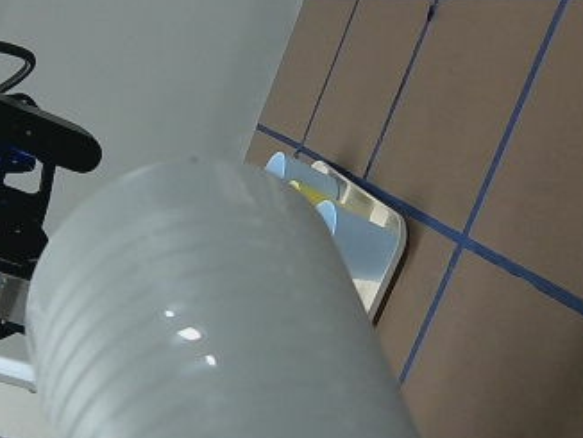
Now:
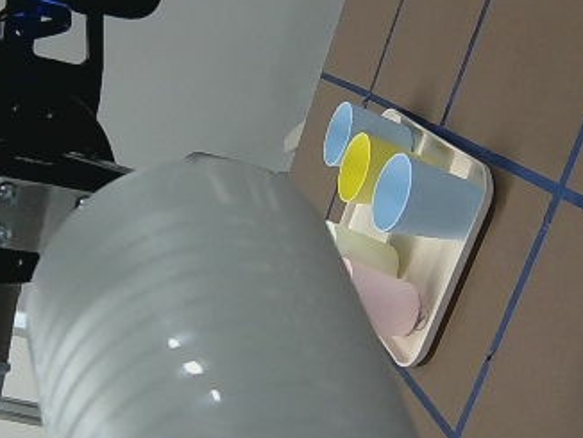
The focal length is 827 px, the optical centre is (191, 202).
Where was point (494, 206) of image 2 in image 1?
[407, 252]
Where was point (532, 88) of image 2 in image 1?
[443, 149]
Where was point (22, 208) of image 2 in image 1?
moved
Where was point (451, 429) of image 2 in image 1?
out of view
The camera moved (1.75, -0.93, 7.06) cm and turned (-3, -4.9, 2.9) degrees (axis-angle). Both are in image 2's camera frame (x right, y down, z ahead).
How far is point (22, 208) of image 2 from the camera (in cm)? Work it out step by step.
Same point in image 1: it moved, so can't triangulate
Depth ≈ 22.7 cm
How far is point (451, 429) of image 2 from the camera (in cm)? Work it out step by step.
Same point in image 1: out of view, so can't triangulate
Depth ≈ 74.1 cm
